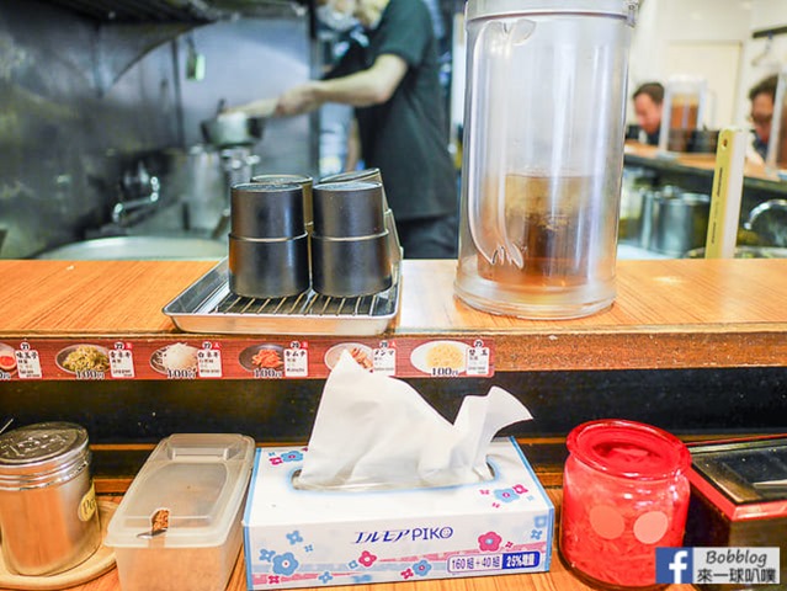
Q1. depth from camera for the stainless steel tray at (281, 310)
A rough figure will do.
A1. It's about 86 cm away.

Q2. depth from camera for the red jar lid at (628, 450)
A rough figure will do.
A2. It's about 89 cm away.

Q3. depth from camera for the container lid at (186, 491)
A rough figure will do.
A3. It's about 90 cm away.

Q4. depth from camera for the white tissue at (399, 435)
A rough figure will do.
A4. It's about 89 cm away.

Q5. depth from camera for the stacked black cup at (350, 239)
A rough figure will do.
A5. It's about 86 cm away.

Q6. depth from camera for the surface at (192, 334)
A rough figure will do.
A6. It's about 86 cm away.

